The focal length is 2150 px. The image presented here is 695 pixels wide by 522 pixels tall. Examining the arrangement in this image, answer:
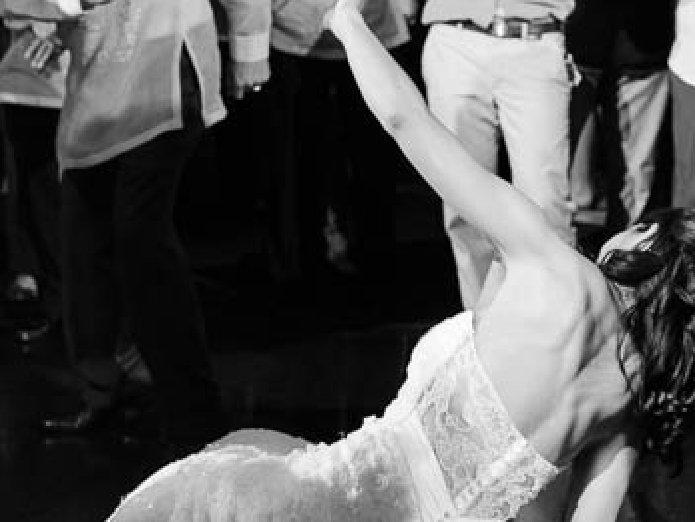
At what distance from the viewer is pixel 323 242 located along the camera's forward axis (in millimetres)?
7187

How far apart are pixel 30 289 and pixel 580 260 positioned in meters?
3.72

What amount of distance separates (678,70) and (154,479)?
282 centimetres

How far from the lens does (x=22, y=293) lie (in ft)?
22.3

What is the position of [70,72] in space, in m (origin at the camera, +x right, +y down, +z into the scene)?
(-0.68, -0.46, 5.28)

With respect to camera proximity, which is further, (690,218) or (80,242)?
(80,242)

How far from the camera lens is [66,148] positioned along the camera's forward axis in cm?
525

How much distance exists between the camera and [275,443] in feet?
12.4

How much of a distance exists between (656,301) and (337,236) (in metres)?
3.93

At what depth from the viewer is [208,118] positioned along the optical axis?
17.3 ft

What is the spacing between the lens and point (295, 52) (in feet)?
23.2

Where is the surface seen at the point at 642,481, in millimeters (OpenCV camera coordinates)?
(701, 523, 5122)

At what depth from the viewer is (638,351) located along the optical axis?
3405 millimetres

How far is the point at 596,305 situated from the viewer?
3342 mm

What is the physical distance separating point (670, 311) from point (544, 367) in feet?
0.81

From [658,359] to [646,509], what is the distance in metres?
1.59

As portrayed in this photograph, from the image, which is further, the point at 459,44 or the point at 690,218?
the point at 459,44

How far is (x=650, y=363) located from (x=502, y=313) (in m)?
0.26

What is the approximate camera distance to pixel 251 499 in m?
3.44

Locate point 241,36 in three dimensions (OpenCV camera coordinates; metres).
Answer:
(-0.26, -0.56, 5.36)
